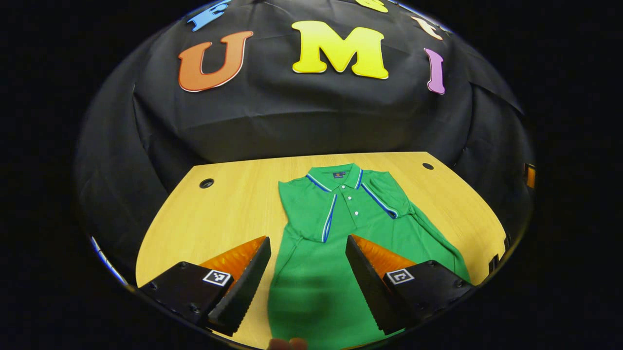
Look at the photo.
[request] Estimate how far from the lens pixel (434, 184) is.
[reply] 16.1in.
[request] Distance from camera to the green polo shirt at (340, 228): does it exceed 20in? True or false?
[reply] false
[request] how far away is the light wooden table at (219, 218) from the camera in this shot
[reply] The light wooden table at (219, 218) sits about 12.0in away.
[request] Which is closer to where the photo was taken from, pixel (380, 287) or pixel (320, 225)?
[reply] Closer: pixel (380, 287)
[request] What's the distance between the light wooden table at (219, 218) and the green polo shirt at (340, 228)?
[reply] Around 10.7in.
